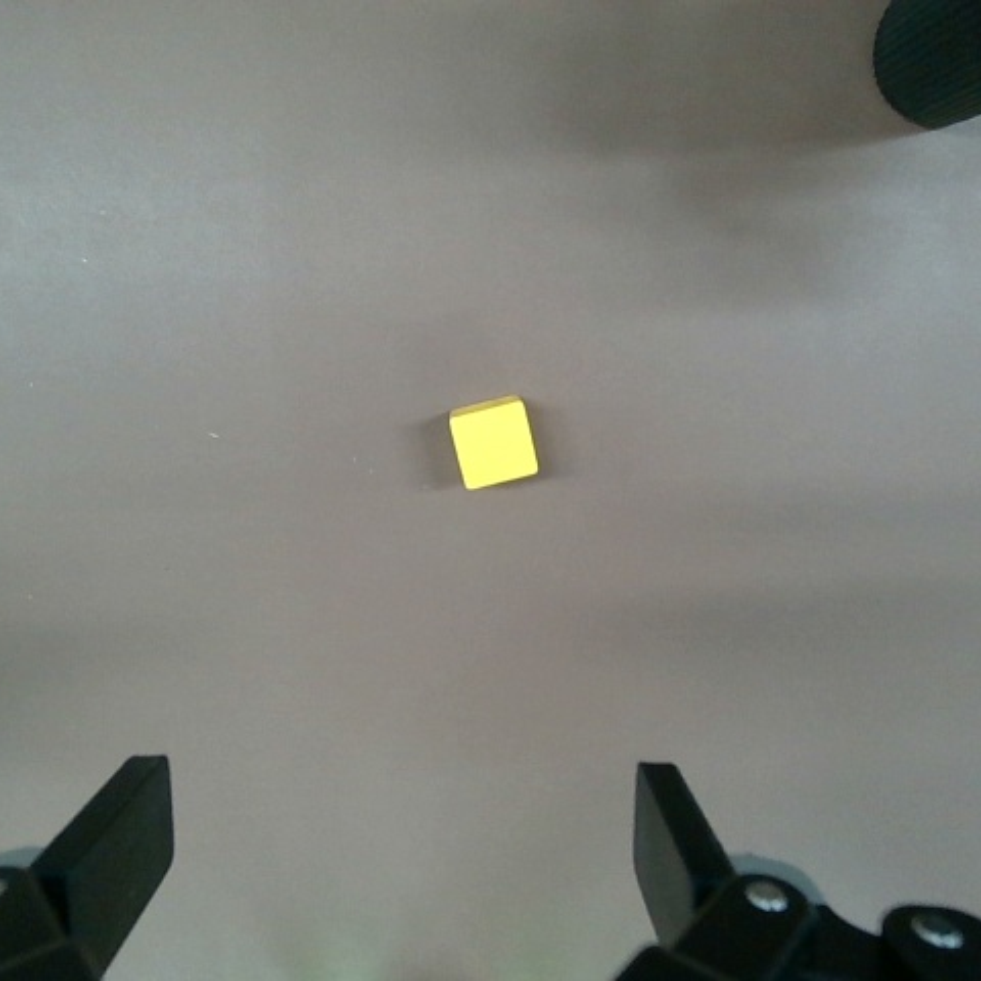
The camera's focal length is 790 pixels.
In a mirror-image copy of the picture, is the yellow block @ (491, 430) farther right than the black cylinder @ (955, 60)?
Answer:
Yes.
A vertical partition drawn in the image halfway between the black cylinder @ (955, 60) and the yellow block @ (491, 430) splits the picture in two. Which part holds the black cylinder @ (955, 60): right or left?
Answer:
Right.
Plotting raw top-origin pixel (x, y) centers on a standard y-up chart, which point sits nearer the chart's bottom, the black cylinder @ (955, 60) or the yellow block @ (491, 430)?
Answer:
The black cylinder.
